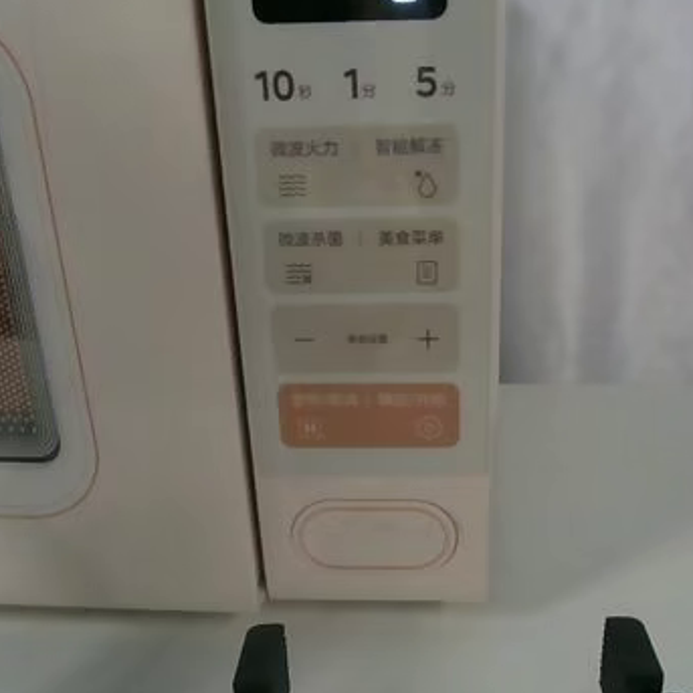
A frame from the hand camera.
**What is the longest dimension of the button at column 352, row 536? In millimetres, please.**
56

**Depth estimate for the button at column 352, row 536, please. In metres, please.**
0.277

